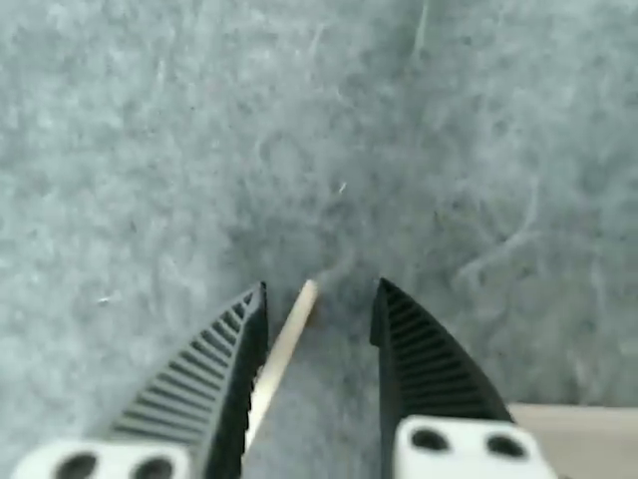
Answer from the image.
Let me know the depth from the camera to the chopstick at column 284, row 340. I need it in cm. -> Depth: 13.4 cm.
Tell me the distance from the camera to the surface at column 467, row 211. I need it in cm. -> It's about 13.8 cm away.
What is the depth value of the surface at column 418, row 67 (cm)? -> 13.7 cm from the camera.
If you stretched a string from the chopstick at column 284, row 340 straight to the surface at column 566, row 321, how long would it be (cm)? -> Just about 8.7 cm.
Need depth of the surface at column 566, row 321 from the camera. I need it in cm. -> 14.0 cm from the camera.
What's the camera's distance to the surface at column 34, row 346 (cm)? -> Roughly 13.2 cm from the viewpoint.
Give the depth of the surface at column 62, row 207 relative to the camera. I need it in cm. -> I'd say 13.1 cm.
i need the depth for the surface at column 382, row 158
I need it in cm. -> Maybe 13.6 cm.
